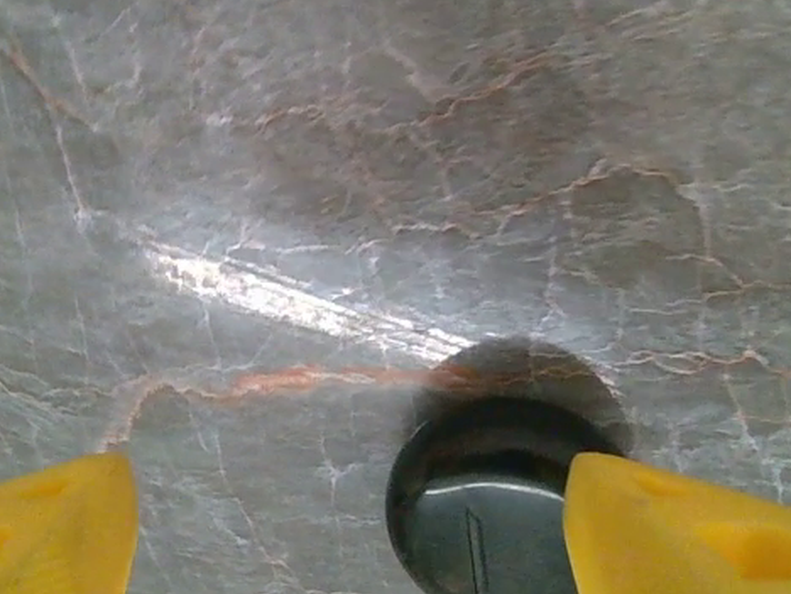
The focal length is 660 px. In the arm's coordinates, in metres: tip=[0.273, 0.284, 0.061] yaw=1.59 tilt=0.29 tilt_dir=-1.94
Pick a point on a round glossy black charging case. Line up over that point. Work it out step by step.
Round glossy black charging case: at (484, 520)
Going straight down, the gripper lands at: (407, 340)
Offset right in the picture ≈ 0.019 m
Offset up in the picture ≈ -0.024 m
Picture right, in the arm's axes = (cos(yaw), sin(yaw)) = (cos(1.59), sin(1.59)) = (-0.019, 1.000)
Picture up, in the arm's axes = (-sin(yaw), cos(yaw)) = (-1.000, -0.019)
Move = offset right × picture right + offset up × picture up = 0.019 × (-0.019, 1.000) + (-0.024) × (-1.000, -0.019) = (0.024, 0.019) m
Target = tip + move = (0.273, 0.284) + (0.024, 0.019) = (0.297, 0.303) m
Distance to move = √(0.024² + 0.019²) = 0.031 m
Already lined up (within 0.02 m)? 0.031 ≥ 0.02, so no
